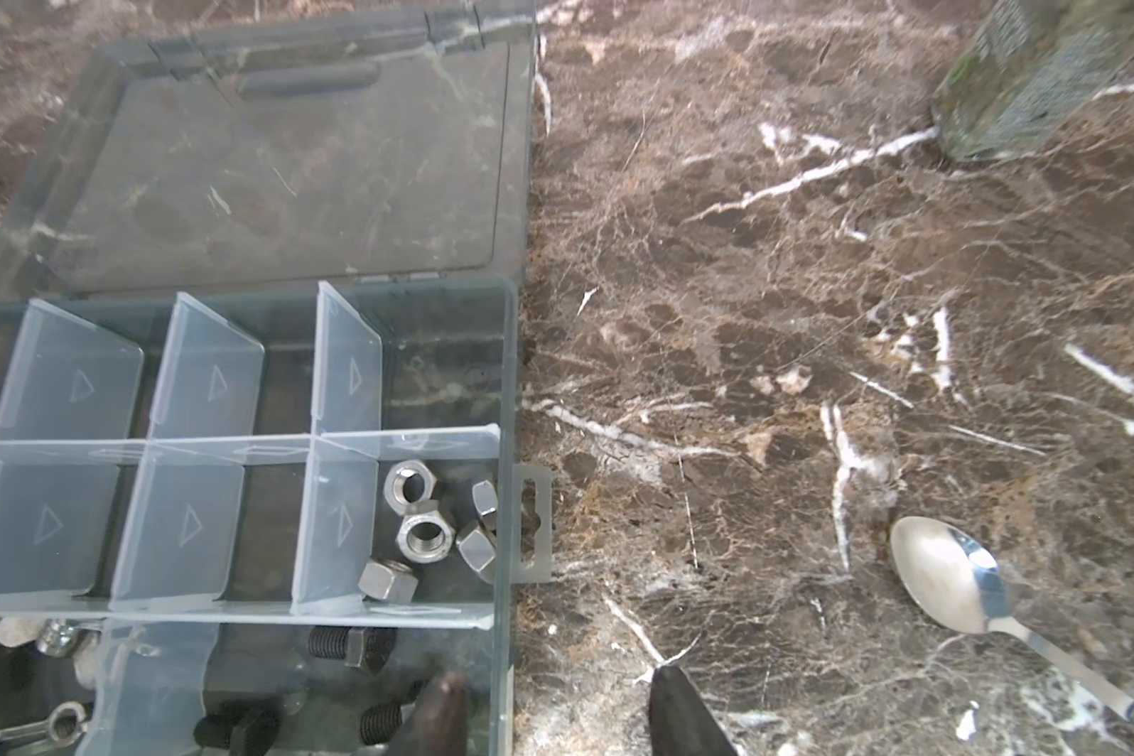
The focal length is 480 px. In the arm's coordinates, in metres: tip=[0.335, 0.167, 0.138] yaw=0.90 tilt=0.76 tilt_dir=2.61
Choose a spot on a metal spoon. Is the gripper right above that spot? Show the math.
Metal spoon: pixel (948, 576)
Where the gripper would land: (593, 627)
Gap right in the picture ≈ 0.144 m
Gap up in the picture ≈ 0.020 m
Picture right, in the arm's axes = (cos(yaw), sin(yaw)) = (cos(0.90), sin(0.90)) = (0.622, 0.783)
Picture up, in the arm's axes = (-sin(yaw), cos(yaw)) = (-0.783, 0.622)
Move = gap right · picture right + gap up · picture up = 0.144 · (0.622, 0.783) + 0.020 · (-0.783, 0.622) = (0.074, 0.125) m
New position = tip + move = (0.335, 0.167) + (0.074, 0.125) = (0.409, 0.292) m
Length of the move = √(0.074² + 0.125²) = 0.145 m
Lined up (within 0.02 m)? 0.145 ≥ 0.02, so no
